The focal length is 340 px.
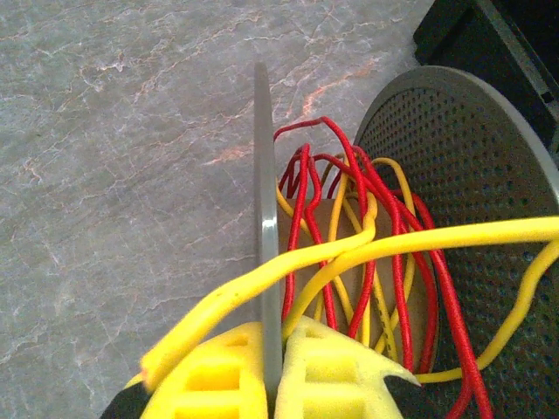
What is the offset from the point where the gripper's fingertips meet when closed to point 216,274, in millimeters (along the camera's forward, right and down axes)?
(164, -46, 13)

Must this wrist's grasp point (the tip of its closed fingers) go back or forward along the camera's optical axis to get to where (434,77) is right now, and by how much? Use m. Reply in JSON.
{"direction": "forward", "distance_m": 0.030}

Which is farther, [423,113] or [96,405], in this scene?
[96,405]

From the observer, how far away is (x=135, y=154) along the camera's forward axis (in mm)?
274

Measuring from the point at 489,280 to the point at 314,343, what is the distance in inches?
2.46

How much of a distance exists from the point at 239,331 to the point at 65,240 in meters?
0.23

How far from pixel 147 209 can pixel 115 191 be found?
0.03 metres

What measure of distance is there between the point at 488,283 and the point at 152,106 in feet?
0.88

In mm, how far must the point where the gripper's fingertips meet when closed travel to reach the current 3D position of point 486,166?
78

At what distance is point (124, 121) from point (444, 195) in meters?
0.25

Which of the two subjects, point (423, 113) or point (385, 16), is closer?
point (423, 113)

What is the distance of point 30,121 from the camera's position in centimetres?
27.4

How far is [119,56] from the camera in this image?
0.29 metres

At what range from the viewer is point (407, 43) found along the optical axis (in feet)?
1.02

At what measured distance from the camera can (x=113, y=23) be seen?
298 mm

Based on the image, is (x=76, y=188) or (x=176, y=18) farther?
(x=176, y=18)

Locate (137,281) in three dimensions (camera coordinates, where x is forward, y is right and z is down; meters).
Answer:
(0.253, -0.102, 0.053)

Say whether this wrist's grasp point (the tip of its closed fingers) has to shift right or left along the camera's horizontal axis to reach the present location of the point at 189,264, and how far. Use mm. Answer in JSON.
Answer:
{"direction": "left", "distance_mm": 66}

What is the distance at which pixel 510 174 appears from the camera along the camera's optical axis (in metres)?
0.09

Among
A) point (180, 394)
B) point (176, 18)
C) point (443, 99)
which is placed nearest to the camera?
point (180, 394)

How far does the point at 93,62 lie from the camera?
0.29 meters

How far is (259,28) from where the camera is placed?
0.31 meters

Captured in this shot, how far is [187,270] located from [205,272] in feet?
0.04

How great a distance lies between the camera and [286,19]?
30.9 cm

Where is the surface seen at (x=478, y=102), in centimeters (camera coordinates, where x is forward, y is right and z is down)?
(10.4, 6.2, -3.3)

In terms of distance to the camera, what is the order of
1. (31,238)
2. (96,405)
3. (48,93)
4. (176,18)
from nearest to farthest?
(96,405)
(31,238)
(48,93)
(176,18)

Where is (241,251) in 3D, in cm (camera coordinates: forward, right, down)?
(26.2, -2.6, 3.2)
